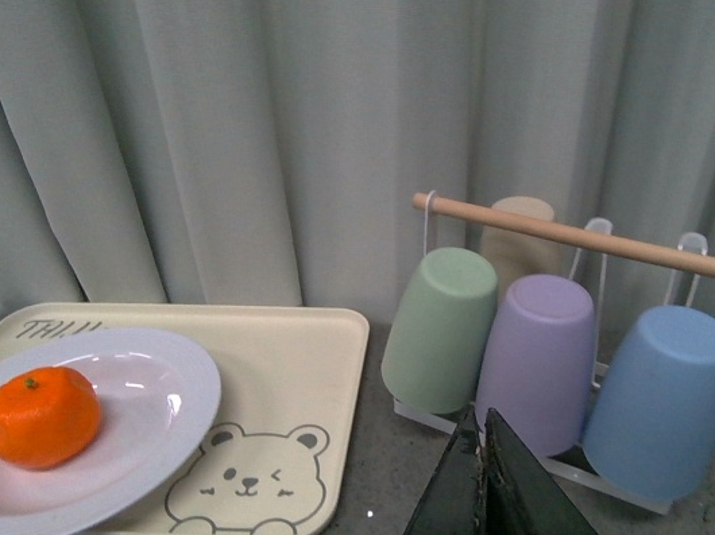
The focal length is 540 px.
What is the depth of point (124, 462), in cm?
41.7
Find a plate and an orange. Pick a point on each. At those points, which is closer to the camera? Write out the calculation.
Plate: at (157, 383), depth ≈ 48.0 cm
Orange: at (46, 413), depth ≈ 38.6 cm
Depths: 38.6 < 48.0
Closer: orange
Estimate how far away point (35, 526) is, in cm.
33.8
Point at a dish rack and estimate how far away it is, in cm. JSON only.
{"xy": [690, 258], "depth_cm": 34.3}
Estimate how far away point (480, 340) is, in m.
0.358
